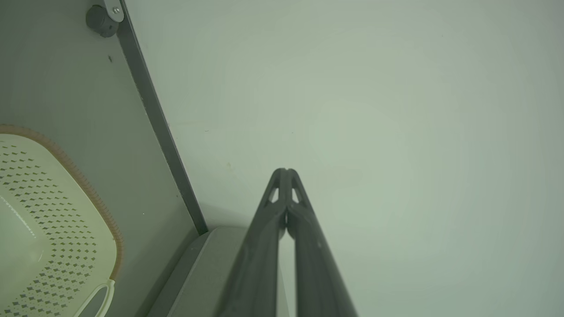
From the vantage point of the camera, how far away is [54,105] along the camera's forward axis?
40.0 centimetres

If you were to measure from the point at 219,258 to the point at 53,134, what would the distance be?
0.527 meters

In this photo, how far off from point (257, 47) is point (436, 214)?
737 millimetres

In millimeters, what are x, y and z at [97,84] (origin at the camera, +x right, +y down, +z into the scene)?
(-441, -199, 490)

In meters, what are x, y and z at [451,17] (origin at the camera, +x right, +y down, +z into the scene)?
(0.363, -0.324, 0.435)

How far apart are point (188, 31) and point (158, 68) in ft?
0.457

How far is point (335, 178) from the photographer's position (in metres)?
0.678

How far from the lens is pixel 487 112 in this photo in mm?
513

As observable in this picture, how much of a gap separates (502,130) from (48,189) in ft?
3.223

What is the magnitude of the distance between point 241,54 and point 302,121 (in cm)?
23.4

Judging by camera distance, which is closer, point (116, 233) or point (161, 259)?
point (116, 233)

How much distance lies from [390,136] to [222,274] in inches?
24.88

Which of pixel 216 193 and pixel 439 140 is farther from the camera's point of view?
pixel 216 193

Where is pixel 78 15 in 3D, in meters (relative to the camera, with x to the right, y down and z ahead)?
(-0.454, -0.341, 0.441)

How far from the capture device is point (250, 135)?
0.646m

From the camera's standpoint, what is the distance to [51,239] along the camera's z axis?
37.8 centimetres

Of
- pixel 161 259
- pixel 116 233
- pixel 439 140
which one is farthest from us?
pixel 161 259

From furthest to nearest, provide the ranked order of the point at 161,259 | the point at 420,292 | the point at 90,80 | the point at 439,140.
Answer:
the point at 420,292, the point at 161,259, the point at 439,140, the point at 90,80

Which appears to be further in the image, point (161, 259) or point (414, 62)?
point (161, 259)

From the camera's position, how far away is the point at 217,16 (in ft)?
1.645

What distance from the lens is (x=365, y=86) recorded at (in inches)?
21.05

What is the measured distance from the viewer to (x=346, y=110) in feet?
1.873

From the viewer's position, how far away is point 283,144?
0.645 m
